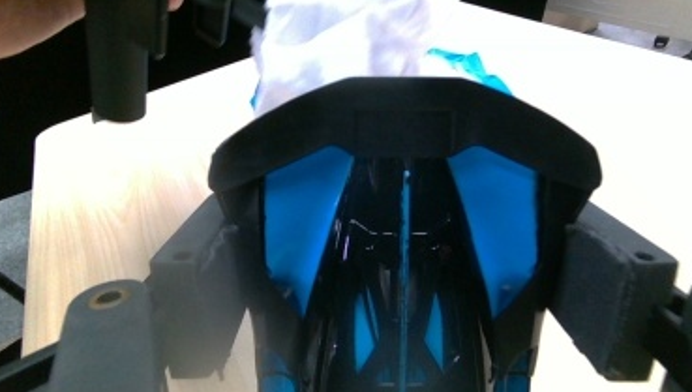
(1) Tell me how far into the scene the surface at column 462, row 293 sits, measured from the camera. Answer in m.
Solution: 0.082 m
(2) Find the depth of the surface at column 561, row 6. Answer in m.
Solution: 1.649 m
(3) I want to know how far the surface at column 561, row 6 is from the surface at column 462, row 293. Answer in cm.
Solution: 197.0 cm
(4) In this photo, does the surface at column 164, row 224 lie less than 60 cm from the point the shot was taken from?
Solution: yes
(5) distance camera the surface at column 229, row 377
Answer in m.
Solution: 0.218 m
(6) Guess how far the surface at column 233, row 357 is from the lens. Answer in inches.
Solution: 8.9 in
